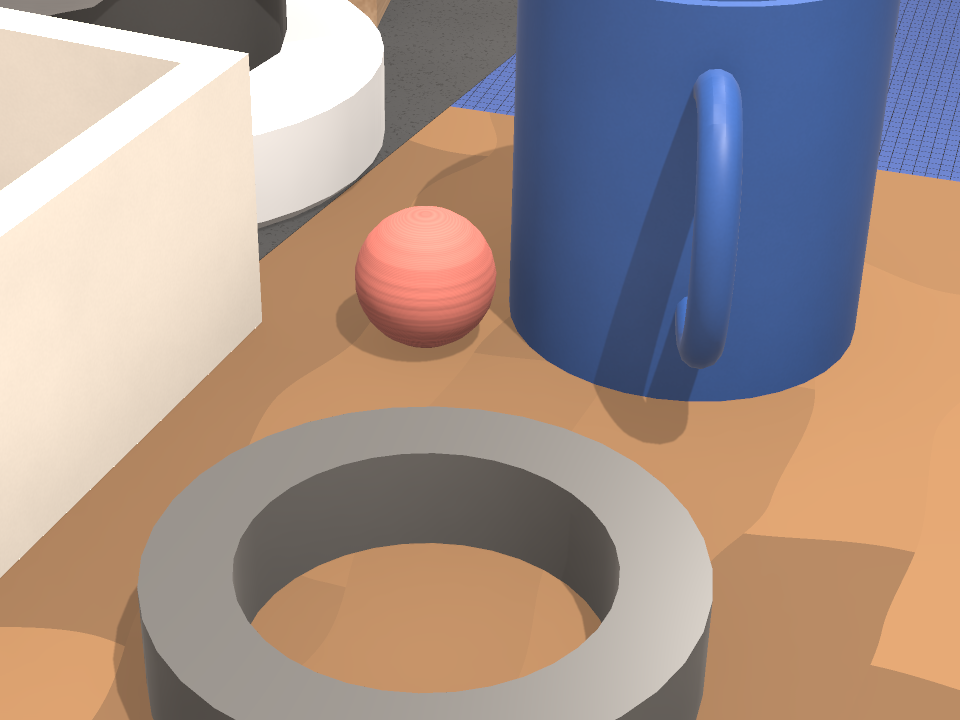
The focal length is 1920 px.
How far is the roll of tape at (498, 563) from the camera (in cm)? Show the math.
True size ≈ 11.2 cm
Opposite edges: (140, 563), (710, 563)
Apparent size = 710 − 140 = 570 px
Distance from the camera = focal length × true size ÷ apparent size = 1920 × 11.2 ÷ 570 = 37.7 cm
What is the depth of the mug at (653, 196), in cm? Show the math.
True size ≈ 8.9 cm
Opposite edges: (512, 193), (871, 203)
Apparent size = √((871 − 512)² + (203 − 193)²) = 359 px
Distance from the camera = focal length × true size ÷ apparent size = 1920 × 8.9 ÷ 359 = 47.6 cm
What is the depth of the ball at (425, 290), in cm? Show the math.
True size ≈ 3.5 cm
Opposite edges: (425, 206), (425, 347)
Apparent size = 347 − 206 = 141 px
Distance from the camera = focal length × true size ÷ apparent size = 1920 × 3.5 ÷ 141 = 47.7 cm
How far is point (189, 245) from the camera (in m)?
0.46
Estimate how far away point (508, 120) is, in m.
0.61
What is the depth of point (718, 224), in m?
0.41
